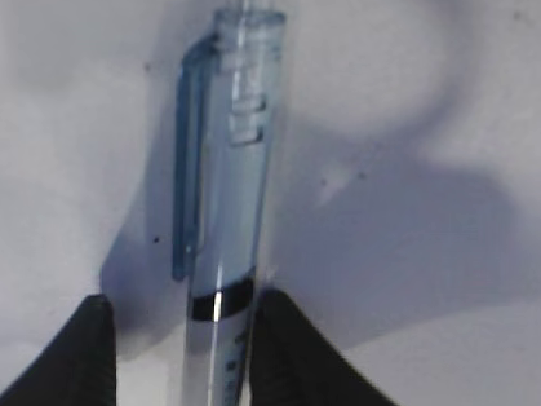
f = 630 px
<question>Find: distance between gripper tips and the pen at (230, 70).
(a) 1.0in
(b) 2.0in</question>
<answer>b</answer>
